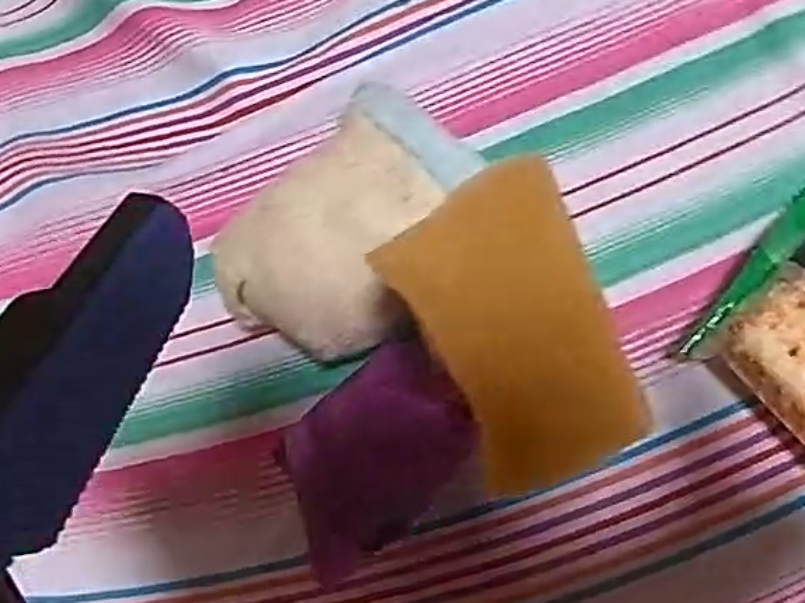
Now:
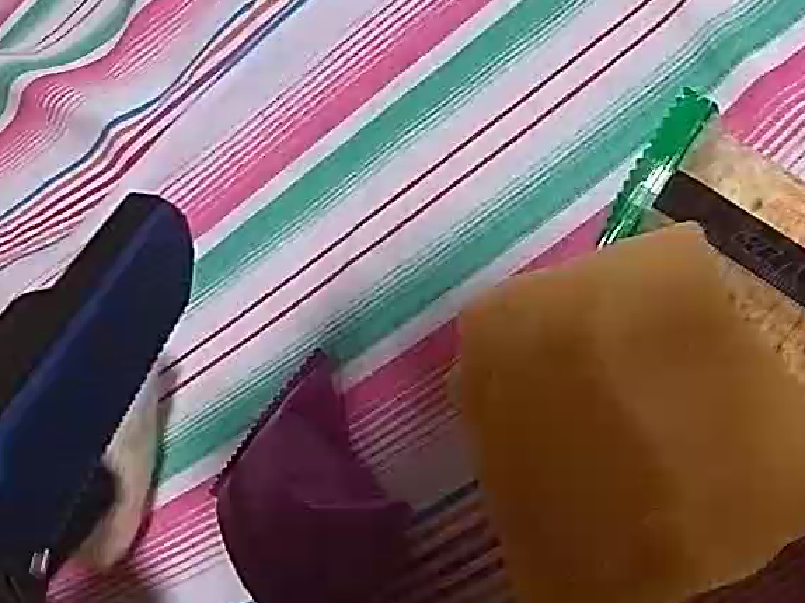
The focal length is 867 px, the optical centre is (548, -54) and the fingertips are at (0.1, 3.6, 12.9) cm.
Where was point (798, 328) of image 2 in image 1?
out of view
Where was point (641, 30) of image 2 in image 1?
[784, 115]
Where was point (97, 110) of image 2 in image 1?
[213, 55]
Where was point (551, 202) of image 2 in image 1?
[681, 243]
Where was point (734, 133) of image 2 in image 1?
out of view
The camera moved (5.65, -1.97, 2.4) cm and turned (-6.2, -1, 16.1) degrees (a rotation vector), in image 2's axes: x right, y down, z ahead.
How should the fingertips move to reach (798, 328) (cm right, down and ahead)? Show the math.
Match in image 1: out of view, so can't triangulate
Estimated depth: about 14.8 cm
Right of the camera: about 4.7 cm
Down from the camera: about 7.3 cm
Offset = (right, down, depth) - fingertips = (4.7, 7.3, 14.8) - (0.1, 3.6, 12.9) = (4.6, 3.7, 1.9) cm
Between the fingers? no
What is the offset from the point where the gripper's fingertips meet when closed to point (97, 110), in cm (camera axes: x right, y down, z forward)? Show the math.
Match in image 1: (213, 55)
Lens distortion: too large to triangulate
Estimated depth: about 27.3 cm
Right of the camera: about -16.0 cm
Down from the camera: about 5.8 cm
Offset = (right, down, depth) - fingertips = (-16.0, 5.8, 27.3) - (0.1, 3.6, 12.9) = (-16.1, 2.2, 14.4) cm
Between the fingers? no
